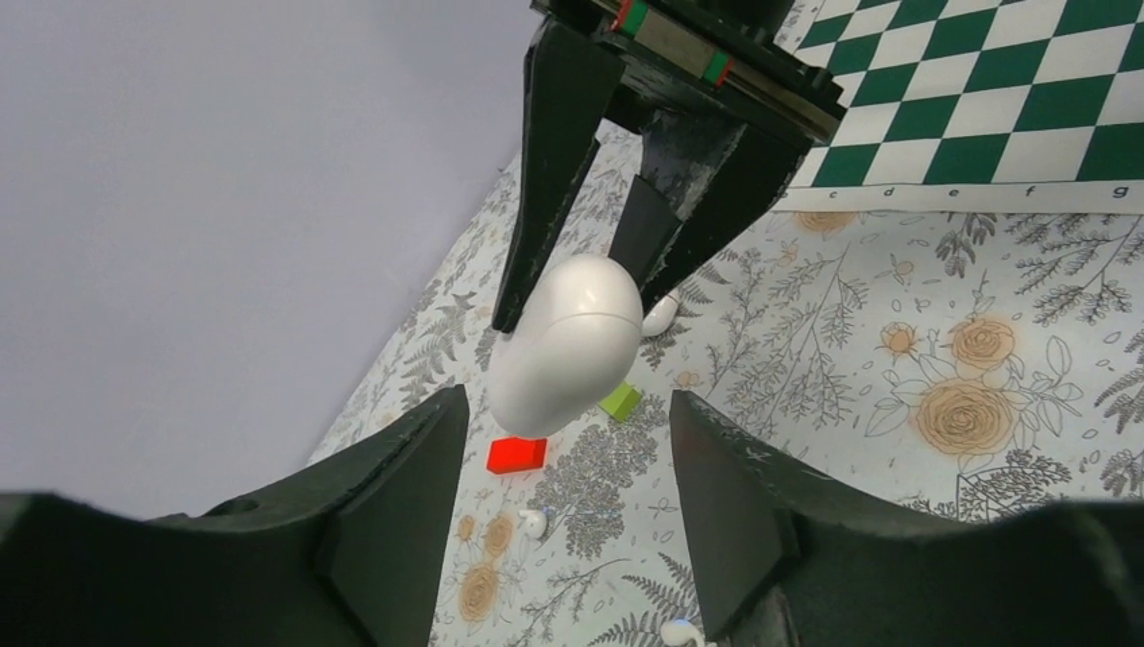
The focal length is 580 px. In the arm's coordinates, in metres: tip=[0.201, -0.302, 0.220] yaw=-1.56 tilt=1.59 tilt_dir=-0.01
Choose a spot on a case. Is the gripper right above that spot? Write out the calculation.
Case: pixel (568, 348)
Going straight down, the gripper lands at: (566, 402)
Offset right in the picture ≈ 0.011 m
Offset up in the picture ≈ 0.004 m
Picture right, in the arm's axes = (cos(yaw), sin(yaw)) = (cos(-1.56), sin(-1.56)) = (0.011, -1.000)
Picture up, in the arm's axes = (-sin(yaw), cos(yaw)) = (1.000, 0.011)
Move = offset right · picture right + offset up · picture up = 0.011 · (0.011, -1.000) + 0.004 · (1.000, 0.011) = (0.004, -0.011) m
Goal = tip + move = (0.201, -0.302) + (0.004, -0.011) = (0.205, -0.313) m
Distance to move = √(0.004² + (-0.011)²) = 0.012 m
Lined up (within 0.02 m)? 0.012 < 0.02, so yes
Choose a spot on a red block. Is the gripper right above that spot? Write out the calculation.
Red block: pixel (518, 456)
Going straight down, the gripper lands at: (566, 402)
Offset right in the picture ≈ -0.199 m
Offset up in the picture ≈ 0.137 m (measured parallel to the ground, though from here the point appears below the landing spot)
Picture right, in the arm's axes = (cos(yaw), sin(yaw)) = (cos(-1.56), sin(-1.56)) = (0.011, -1.000)
Picture up, in the arm's axes = (-sin(yaw), cos(yaw)) = (1.000, 0.011)
Move = offset right · picture right + offset up · picture up = -0.199 · (0.011, -1.000) + 0.137 · (1.000, 0.011) = (0.135, 0.201) m
Goal = tip + move = (0.201, -0.302) + (0.135, 0.201) = (0.336, -0.101) m
Distance to move = √(0.135² + 0.201²) = 0.242 m
Lined up (within 0.02 m)? 0.242 ≥ 0.02, so no
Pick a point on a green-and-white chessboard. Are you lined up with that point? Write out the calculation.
Green-and-white chessboard: pixel (1025, 96)
Going straight down, the gripper lands at: (566, 402)
Offset right in the picture ≈ 0.192 m
Offset up in the picture ≈ 0.246 m
Picture right, in the arm's axes = (cos(yaw), sin(yaw)) = (cos(-1.56), sin(-1.56)) = (0.011, -1.000)
Picture up, in the arm's axes = (-sin(yaw), cos(yaw)) = (1.000, 0.011)
Move = offset right · picture right + offset up · picture up = 0.192 · (0.011, -1.000) + 0.246 · (1.000, 0.011) = (0.248, -0.189) m
Goal = tip + move = (0.201, -0.302) + (0.248, -0.189) = (0.449, -0.491) m
Distance to move = √(0.248² + (-0.189)²) = 0.312 m
Lined up (within 0.02 m)? 0.312 ≥ 0.02, so no
